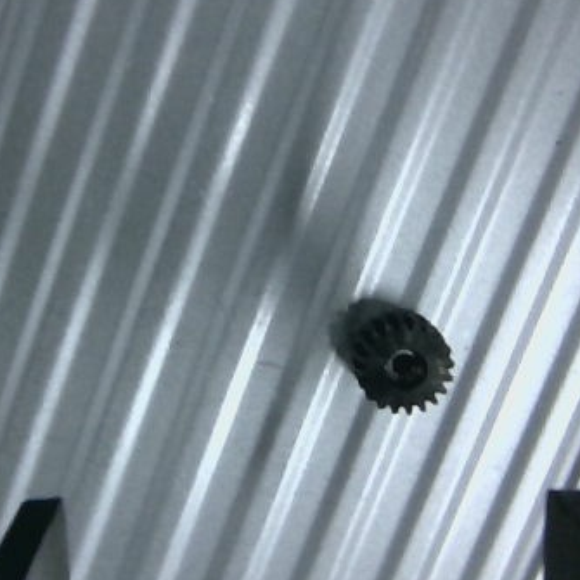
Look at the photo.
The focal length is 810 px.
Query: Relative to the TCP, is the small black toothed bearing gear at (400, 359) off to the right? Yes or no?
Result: yes
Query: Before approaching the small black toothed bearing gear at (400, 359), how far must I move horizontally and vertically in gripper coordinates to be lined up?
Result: right: 0.024m and up: 0.025m
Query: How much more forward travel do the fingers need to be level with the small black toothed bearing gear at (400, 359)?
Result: 0.025m
